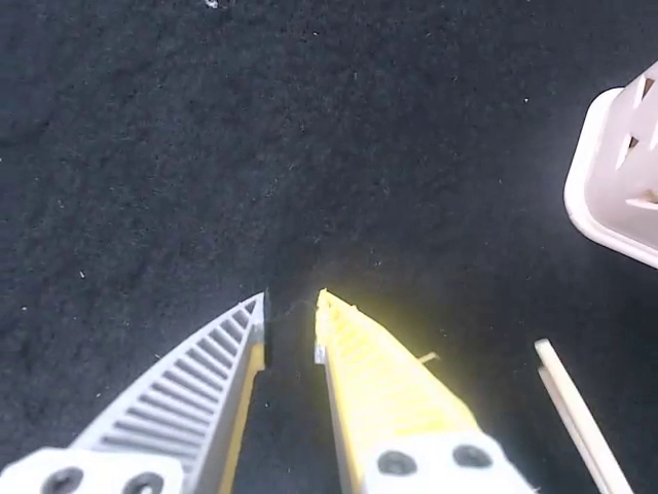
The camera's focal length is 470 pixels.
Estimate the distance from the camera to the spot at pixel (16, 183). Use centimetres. 17.6
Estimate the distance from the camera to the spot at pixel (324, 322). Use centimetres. 12.2
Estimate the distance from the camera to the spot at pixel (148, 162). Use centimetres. 18.0
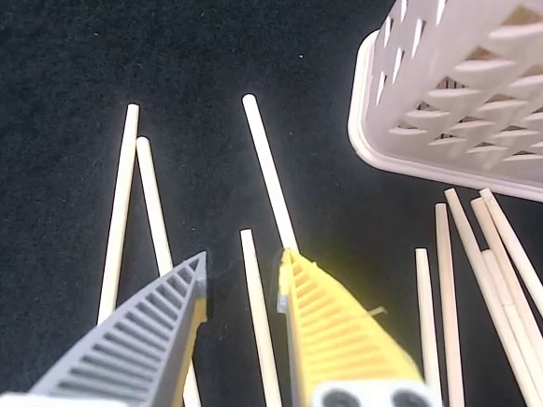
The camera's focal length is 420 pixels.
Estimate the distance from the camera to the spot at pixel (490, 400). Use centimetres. 17.2
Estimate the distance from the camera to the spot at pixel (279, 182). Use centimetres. 18.3
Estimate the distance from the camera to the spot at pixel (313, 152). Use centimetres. 18.8
